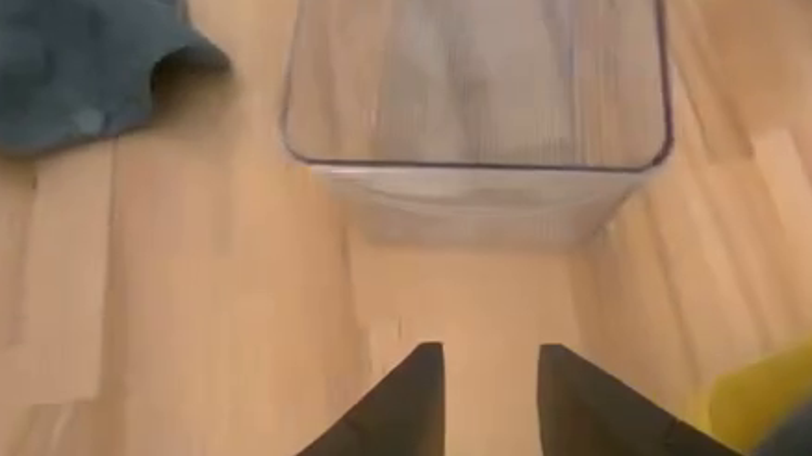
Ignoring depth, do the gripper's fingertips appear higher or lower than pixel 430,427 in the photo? Higher.
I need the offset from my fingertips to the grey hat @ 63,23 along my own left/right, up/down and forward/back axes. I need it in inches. Left by 9 inches, up by 3 inches, forward by 11 inches.
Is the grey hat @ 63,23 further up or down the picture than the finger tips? Up.
